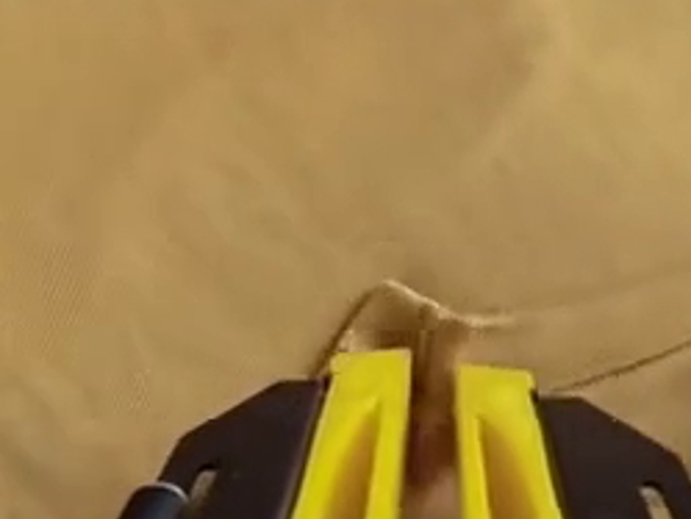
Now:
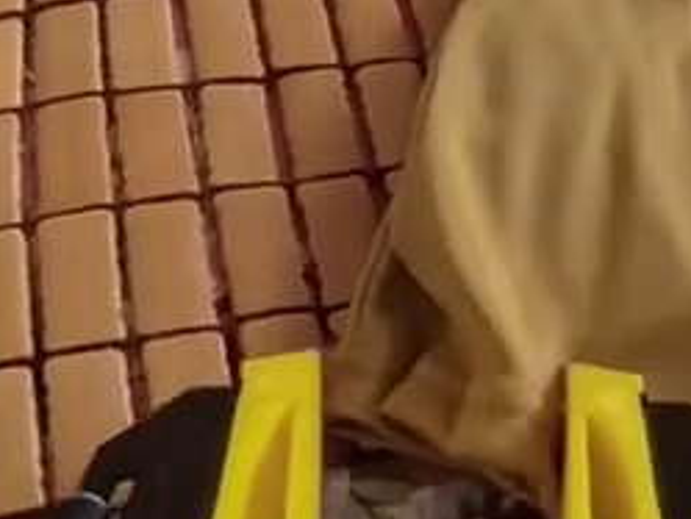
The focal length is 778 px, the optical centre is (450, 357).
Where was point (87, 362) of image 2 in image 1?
out of view
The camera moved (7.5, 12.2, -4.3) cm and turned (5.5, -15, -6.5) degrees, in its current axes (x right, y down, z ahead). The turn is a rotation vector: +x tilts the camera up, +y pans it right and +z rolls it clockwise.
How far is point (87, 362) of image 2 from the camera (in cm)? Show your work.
Same point in image 1: out of view, so can't triangulate
Depth ≈ 18.5 cm
